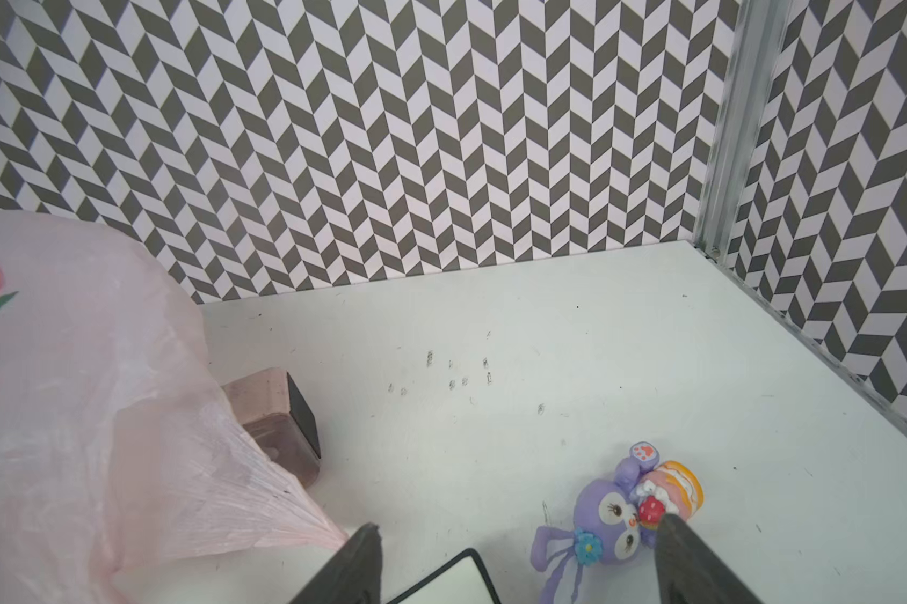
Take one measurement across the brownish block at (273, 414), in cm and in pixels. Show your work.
Physical size ≈ 7.5 cm
Endpoints: (250, 374), (314, 482)
Size in pixels = sqrt((314 - 250)^2 + (482 - 374)^2) = 126 px
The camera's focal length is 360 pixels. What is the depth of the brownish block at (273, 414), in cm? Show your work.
Distance from the camera = focal length * physical size / size in pixels = 360 * 7.5 / 126 = 21.4 cm
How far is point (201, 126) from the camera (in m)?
0.372
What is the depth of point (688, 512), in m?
0.168
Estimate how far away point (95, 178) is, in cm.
39.0
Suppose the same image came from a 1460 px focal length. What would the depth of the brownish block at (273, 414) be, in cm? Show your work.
Distance from the camera = focal length * physical size / size in pixels = 1460 * 7.5 / 126 = 86.9 cm
